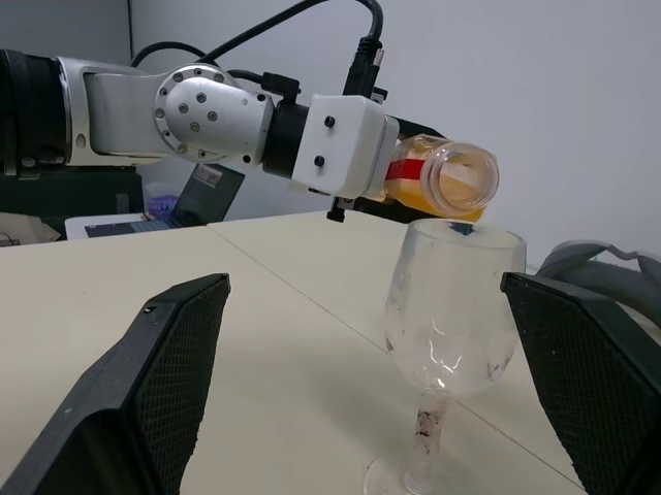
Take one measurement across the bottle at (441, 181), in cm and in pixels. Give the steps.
Actual size: about 3.8 cm
Edge pixels: (431, 214), (454, 141)
Size in the image = sqrt((454 - 431)^2 + (214 - 141)^2) = 77 px
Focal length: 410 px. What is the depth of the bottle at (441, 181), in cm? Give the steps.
Distance from the camera = focal length * actual size / size in the image = 410 * 3.8 / 77 = 20.2 cm
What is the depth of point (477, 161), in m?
0.20
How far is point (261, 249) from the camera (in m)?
0.63
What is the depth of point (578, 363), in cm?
7.3
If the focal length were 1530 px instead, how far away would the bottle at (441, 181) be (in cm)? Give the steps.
Distance from the camera = focal length * actual size / size in the image = 1530 * 3.8 / 77 = 75.5 cm
